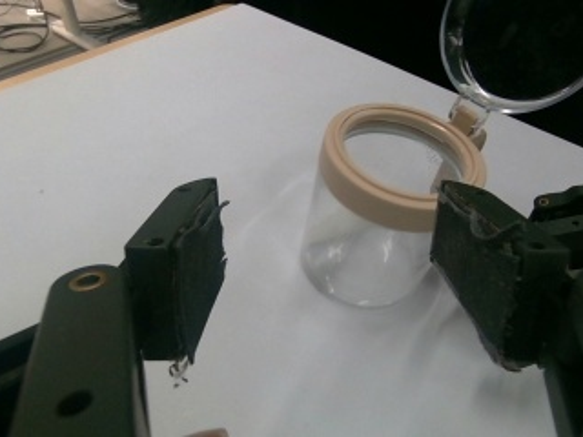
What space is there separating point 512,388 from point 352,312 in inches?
3.78

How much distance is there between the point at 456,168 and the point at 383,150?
0.040 metres

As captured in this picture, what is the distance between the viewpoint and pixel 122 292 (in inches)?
2.82

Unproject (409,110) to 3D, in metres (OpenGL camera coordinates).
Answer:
(0.065, 0.060, -0.215)

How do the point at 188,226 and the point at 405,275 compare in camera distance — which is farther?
the point at 405,275

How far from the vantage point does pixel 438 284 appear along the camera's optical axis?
0.832 feet

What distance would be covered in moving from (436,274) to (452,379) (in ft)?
0.229

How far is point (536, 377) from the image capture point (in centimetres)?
21.9

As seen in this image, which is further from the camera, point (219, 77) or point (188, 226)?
point (219, 77)

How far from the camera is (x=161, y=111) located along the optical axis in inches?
13.52

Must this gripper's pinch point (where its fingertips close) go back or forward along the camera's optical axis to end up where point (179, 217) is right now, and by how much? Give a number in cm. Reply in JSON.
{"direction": "back", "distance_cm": 2.4}

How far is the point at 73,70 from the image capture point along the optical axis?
0.372m

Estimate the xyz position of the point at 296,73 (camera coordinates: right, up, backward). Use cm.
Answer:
(0.5, 15.2, -41.3)

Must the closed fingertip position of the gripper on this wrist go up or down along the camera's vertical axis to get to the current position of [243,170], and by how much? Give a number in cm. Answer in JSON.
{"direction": "up", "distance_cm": 3.9}

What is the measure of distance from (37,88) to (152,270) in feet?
1.168

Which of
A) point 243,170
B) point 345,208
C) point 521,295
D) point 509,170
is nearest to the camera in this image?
point 521,295

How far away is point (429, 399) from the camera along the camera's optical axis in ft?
0.671

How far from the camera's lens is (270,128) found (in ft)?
1.131

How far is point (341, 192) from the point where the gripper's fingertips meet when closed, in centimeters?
7.1

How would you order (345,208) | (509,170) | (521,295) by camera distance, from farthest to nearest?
(509,170)
(345,208)
(521,295)

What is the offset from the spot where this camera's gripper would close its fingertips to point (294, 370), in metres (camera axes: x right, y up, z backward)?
(-0.011, -0.078, -0.096)

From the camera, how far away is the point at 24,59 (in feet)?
5.153

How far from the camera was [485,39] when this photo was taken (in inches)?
7.88

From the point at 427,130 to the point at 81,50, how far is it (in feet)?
6.085

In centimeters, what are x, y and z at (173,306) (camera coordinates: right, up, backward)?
(-2.3, -1.8, -7.9)

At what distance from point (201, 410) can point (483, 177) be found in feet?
0.572

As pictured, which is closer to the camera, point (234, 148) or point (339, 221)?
point (339, 221)
